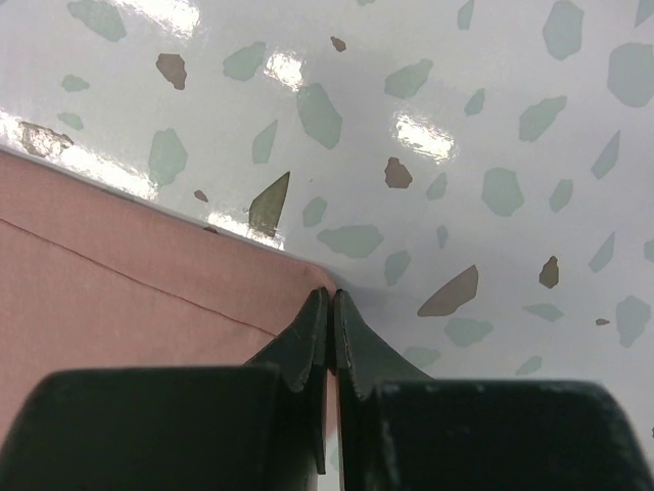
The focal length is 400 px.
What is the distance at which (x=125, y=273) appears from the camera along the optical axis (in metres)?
0.15

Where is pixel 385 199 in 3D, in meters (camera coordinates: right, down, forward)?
(0.017, -0.018, 0.139)

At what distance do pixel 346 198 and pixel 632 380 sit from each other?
13.9 cm

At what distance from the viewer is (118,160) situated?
0.14 metres

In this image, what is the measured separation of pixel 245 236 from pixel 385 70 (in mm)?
73

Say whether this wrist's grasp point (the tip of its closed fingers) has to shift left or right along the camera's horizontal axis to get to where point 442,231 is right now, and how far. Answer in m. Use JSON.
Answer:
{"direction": "right", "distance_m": 0.039}

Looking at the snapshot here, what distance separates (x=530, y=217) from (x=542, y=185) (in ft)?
0.04

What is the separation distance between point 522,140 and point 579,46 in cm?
3.1

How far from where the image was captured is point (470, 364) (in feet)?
0.53

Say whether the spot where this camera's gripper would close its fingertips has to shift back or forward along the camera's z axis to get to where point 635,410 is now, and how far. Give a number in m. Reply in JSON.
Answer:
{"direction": "forward", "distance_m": 0.019}

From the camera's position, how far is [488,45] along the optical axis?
0.12m

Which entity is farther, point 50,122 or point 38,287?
point 38,287

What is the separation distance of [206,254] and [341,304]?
55 mm

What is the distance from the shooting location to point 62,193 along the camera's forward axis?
14.0 centimetres

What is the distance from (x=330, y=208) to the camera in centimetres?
14.0

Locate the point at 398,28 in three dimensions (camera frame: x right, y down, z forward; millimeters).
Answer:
(19, -67, 120)

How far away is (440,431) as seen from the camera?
31mm

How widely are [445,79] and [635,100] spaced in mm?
61

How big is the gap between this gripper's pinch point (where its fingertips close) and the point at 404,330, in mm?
32

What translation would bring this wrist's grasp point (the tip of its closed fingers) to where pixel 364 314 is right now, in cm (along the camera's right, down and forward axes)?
(1.3, 0.6, 0.6)

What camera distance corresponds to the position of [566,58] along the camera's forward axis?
121mm

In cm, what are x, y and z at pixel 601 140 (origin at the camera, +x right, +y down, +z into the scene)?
(8.7, -3.6, 13.0)

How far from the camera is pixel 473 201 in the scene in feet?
0.45

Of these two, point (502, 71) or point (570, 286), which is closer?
point (502, 71)
